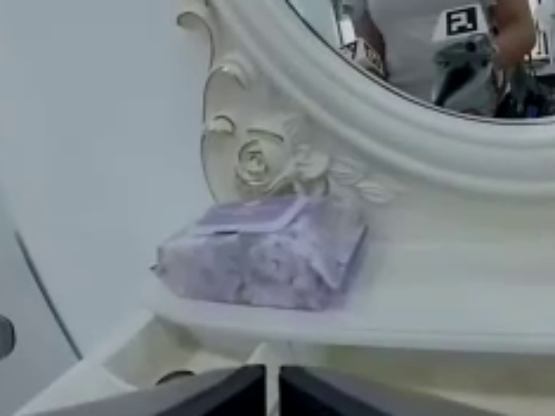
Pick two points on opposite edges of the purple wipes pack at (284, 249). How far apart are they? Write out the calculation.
Actual span ~ 16.1 cm
Opposite edges: (166, 240), (359, 255)
Span in pixels = sqrt((359 - 166)**2 + (255 - 240)**2) = 194 px
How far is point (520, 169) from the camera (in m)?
0.234
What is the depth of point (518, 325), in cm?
18.6
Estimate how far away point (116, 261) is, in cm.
64.3
